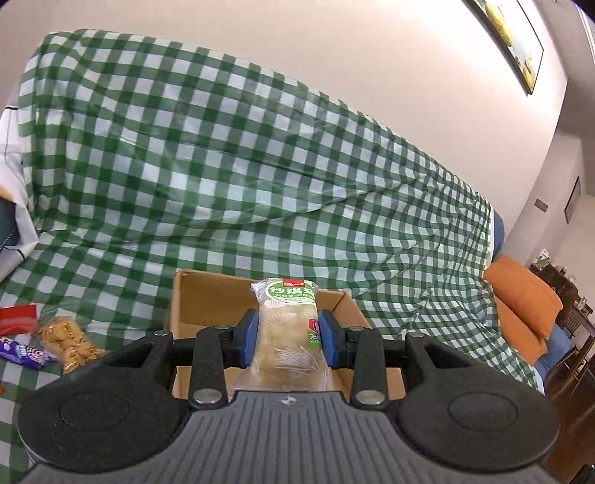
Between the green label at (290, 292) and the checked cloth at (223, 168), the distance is 46.6 centimeters.
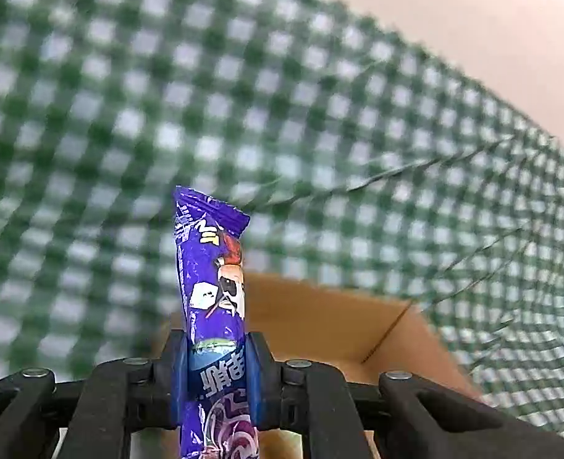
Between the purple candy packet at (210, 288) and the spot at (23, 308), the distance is 35.9 centimeters.
